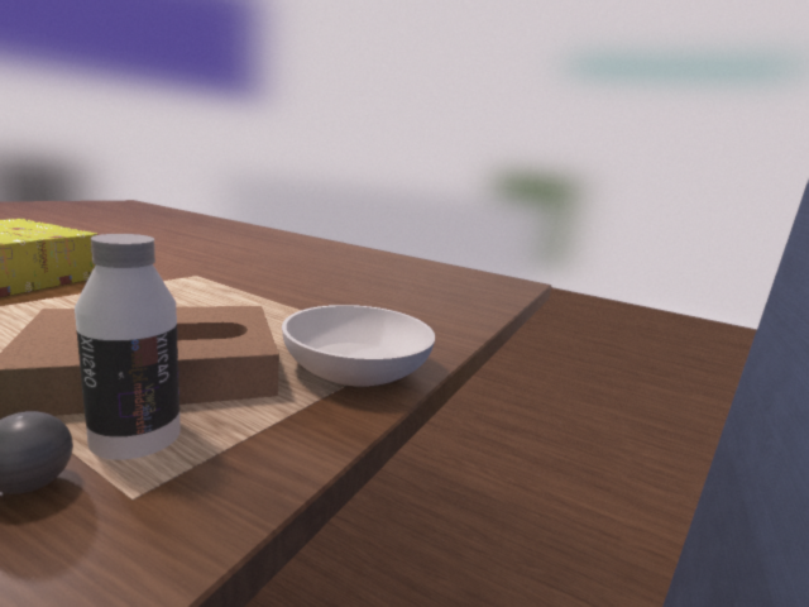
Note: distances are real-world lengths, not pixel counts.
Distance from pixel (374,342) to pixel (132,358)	0.24 meters
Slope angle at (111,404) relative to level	90 degrees
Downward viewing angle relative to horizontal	16 degrees
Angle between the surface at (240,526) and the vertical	90 degrees
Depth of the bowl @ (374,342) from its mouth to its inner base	0.03 meters
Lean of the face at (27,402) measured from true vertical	0 degrees
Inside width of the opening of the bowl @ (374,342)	0.13 meters
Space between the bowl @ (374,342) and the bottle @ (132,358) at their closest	0.09 meters
